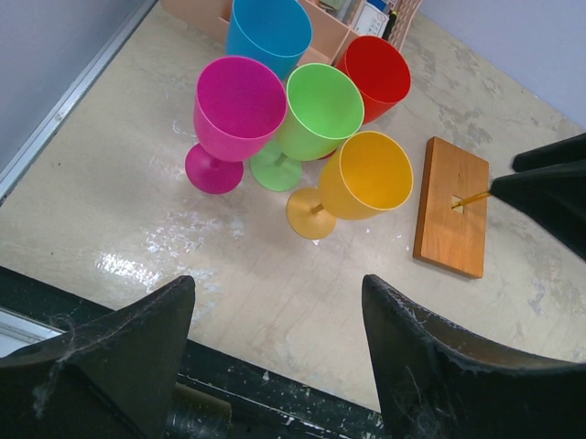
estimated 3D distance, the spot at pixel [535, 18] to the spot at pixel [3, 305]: 89.8 centimeters
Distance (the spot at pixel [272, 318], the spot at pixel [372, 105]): 27.5 centimeters
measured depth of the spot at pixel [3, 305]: 35.4 centimeters
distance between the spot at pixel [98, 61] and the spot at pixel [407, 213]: 48.0 centimeters
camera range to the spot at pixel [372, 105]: 37.5 centimeters
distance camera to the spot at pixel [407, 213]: 55.5 centimeters
